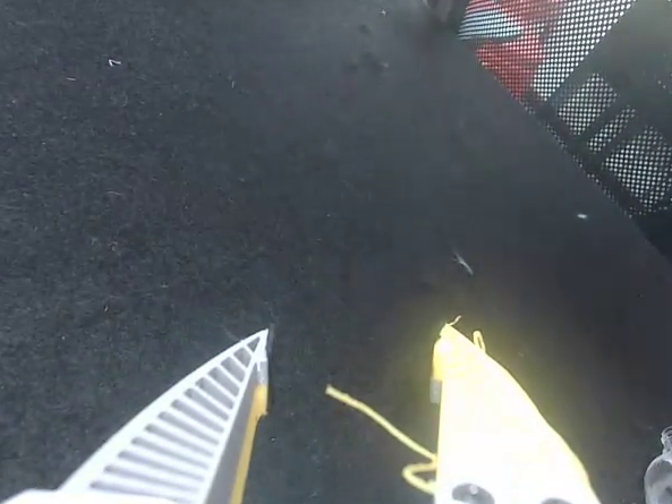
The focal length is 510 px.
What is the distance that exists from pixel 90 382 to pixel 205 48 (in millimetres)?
221

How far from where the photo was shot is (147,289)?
0.22 meters

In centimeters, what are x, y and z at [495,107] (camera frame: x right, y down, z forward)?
(13.2, -12.0, 42.9)

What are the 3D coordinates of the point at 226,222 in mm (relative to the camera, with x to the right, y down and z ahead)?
(-55, -15, 258)

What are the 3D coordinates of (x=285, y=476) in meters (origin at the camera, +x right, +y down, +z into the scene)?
(-0.020, 0.087, 0.202)

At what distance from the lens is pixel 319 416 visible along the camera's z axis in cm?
22.1

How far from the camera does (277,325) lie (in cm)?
23.6

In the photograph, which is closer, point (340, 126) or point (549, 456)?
point (549, 456)

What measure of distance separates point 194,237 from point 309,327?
70 mm

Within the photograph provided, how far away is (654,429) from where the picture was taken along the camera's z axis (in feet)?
0.98

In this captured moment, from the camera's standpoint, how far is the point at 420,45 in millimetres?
435

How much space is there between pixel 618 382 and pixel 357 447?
0.18m

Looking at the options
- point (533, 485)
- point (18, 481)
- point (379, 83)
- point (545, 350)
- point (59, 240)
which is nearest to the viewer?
point (533, 485)

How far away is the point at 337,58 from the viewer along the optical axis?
376 mm

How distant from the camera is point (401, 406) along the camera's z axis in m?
0.24

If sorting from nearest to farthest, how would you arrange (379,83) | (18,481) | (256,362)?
1. (256,362)
2. (18,481)
3. (379,83)

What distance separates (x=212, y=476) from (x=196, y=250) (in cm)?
17.1

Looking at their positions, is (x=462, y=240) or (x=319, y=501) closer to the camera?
(x=319, y=501)

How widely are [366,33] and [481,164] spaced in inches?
5.62

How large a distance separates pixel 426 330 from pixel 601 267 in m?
0.17

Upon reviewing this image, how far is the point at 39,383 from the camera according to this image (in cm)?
18.7

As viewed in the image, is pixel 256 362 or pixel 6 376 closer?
pixel 256 362

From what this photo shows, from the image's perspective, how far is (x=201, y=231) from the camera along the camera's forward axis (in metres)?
0.25
